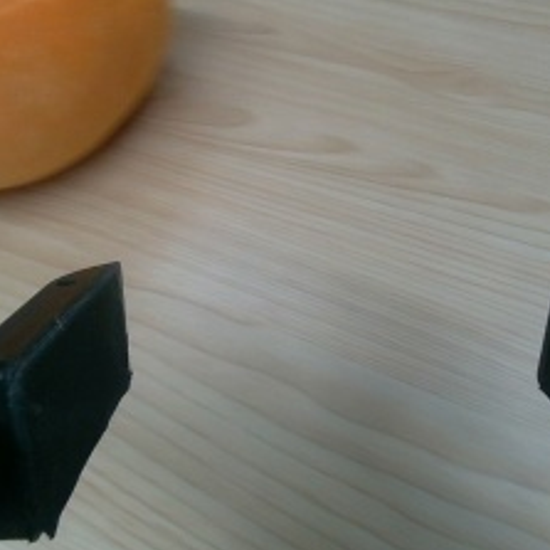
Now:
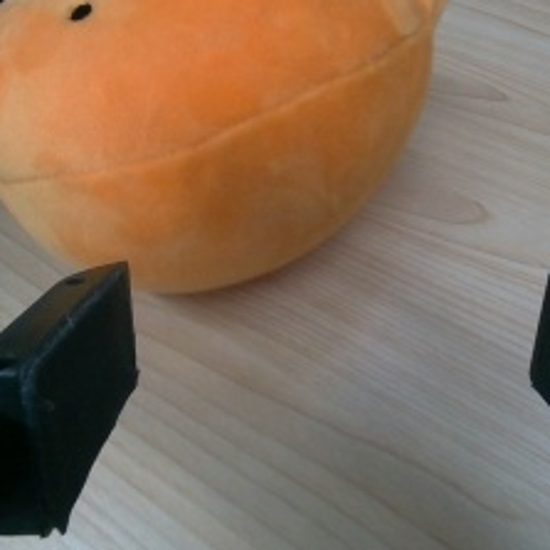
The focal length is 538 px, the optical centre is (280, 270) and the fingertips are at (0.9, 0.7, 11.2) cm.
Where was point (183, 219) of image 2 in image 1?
out of view
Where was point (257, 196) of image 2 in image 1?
[2, 80]
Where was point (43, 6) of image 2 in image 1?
out of view
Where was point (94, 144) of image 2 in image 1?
out of view
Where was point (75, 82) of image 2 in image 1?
out of view
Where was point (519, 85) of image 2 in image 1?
[282, 19]
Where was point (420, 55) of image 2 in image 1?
out of view
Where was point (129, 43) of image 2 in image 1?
out of view
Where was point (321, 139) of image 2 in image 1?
[48, 34]
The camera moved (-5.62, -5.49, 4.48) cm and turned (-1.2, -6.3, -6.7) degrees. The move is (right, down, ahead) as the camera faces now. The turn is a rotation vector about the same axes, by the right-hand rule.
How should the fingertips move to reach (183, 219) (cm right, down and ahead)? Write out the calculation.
In image 1: out of view, so can't triangulate
Depth by eye ≈ 13.0 cm
Right of the camera = (x - centre x) · depth / focal length = (183 - 280) · 13.0 / 538 = -2.3 cm
Down from the camera = (y - centre y) · depth / focal length = (219 - 270) · 13.0 / 538 = -1.2 cm
From the fingertips = (right, down, depth) - fingertips = (-2.3, -1.2, 13.0) - (0.9, 0.7, 11.2) = (-3.2, -1.9, 1.8) cm
If I closed now, would that point be between the fingertips? no
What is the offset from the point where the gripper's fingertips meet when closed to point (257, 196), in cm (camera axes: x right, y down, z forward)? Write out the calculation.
In image 1: (2, 80)
Lens distortion: small
Without the rotation = (2, 80) rotated by (1.2, 6.3, 6.7) degrees = (94, 50)
Shift in x = 94 - 257 = -163 px
Pixels from centre = 94 - 280 = -186 px
Depth = (focal length · move right - pixels from centre · move ahead) / shift = (538 · (-5.62) - (-186) · 4.48) / (-163) = (-3023.56 - (-833.28)) / (-163) = -2190.28 / (-163) = 13.4 cm
Right of the camera = (x - centre x) · depth / focal length = (257 - 280) · 13.4 / 538 = -0.6 cm
Down from the camera = (y - centre y) · depth / focal length = (196 - 270) · 13.4 / 538 = -1.8 cm
From the fingertips = (right, down, depth) - fingertips = (-0.6, -1.8, 13.4) - (0.9, 0.7, 11.2) = (-1.5, -2.5, 2.2) cm
If I closed now, would that point be between the fingertips? no
